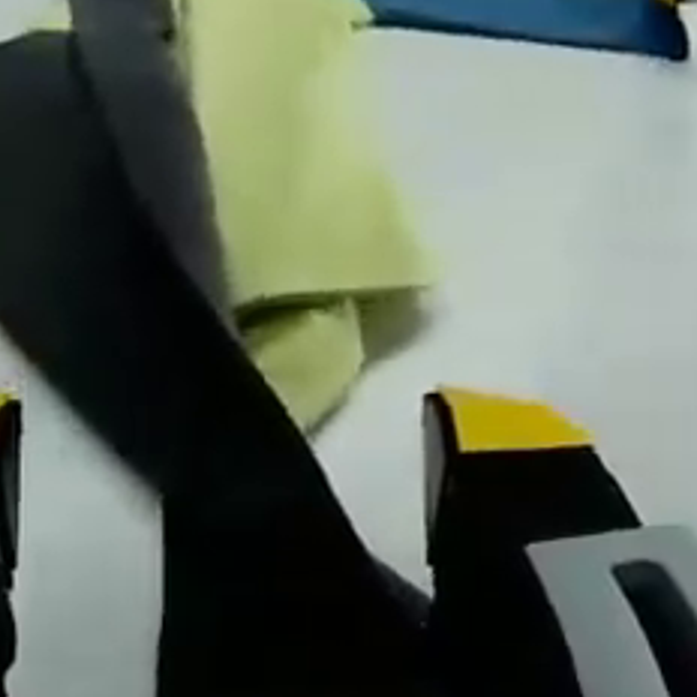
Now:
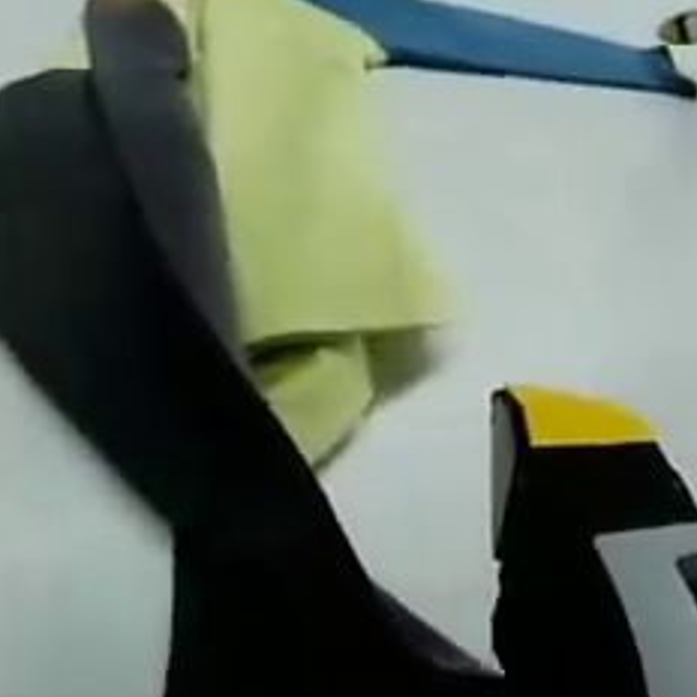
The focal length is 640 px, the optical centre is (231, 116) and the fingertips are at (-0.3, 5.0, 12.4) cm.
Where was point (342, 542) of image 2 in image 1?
[336, 510]
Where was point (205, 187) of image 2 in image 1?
[191, 149]
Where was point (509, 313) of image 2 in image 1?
[498, 275]
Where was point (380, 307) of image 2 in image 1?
[369, 269]
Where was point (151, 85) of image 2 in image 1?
[135, 47]
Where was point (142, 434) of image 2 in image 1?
[128, 399]
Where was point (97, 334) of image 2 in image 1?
[80, 298]
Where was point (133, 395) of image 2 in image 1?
[118, 359]
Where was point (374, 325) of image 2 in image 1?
[364, 287]
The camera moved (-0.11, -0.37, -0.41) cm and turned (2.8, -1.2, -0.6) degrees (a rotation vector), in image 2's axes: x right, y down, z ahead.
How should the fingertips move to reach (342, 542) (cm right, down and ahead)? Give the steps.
In image 1: (336, 510)
Lens distortion: too large to triangulate
Estimated depth ≈ 13.6 cm
Right of the camera ≈ 2.9 cm
Down from the camera ≈ 11.0 cm
From the fingertips = (right, down, depth) - fingertips = (2.9, 11.0, 13.6) - (-0.3, 5.0, 12.4) = (3.2, 6.0, 1.2) cm
Between the fingers? no
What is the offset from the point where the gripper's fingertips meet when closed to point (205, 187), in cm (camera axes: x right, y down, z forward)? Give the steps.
In image 1: (191, 149)
Lens distortion: small
Without the rotation = (191, 149) rotated by (-2.8, 1.2, 0.6) degrees = (204, 180)
Disparity in y = 180 - 187 = -7 px, too small to triangulate
Estimated depth ≈ 23.2 cm
Right of the camera = (x - centre x) * depth / focal length = (205 - 231) * 23.2 / 640 = -0.9 cm
Down from the camera = (y - centre y) * depth / focal length = (187 - 116) * 23.2 / 640 = 2.6 cm
From the fingertips = (right, down, depth) - fingertips = (-0.9, 2.6, 23.2) - (-0.3, 5.0, 12.4) = (-0.6, -2.4, 10.8) cm
Between the fingers? no
